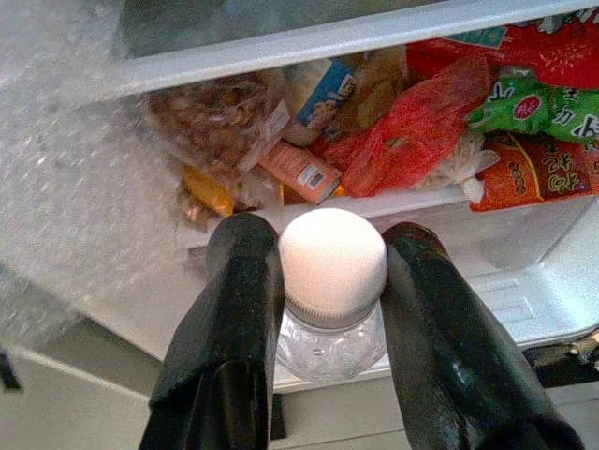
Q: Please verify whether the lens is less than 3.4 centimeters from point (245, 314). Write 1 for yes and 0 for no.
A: 0
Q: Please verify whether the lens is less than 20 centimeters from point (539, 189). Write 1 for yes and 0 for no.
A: 0
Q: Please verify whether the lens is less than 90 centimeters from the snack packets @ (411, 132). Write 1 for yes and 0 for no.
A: 1
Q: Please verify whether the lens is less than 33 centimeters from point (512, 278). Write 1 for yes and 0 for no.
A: 0
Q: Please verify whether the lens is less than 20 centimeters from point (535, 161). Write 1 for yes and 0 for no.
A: 0
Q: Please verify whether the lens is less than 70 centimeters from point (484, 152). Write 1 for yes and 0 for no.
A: 1
